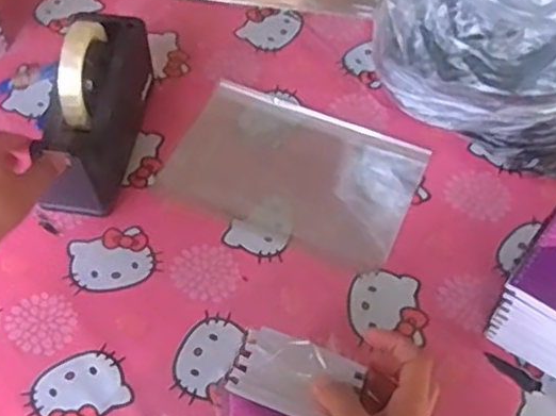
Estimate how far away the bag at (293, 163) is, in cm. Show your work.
Edge pixels: (187, 130), (406, 216)
Physical span ≈ 25.0 cm
Apparent span = √((406 - 187)² + (216 - 130)²) = 235 px
Focal length ≈ 680 px
Depth = focal length · physical span / apparent span = 680 · 25.0 / 235 = 72.3 cm
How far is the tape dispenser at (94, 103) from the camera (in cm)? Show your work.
Edge pixels: (119, 15), (70, 212)
Physical span ≈ 20.6 cm
Apparent span = √((119 - 70)² + (212 - 15)²) = 203 px
Depth = focal length · physical span / apparent span = 680 · 20.6 / 203 = 69.0 cm
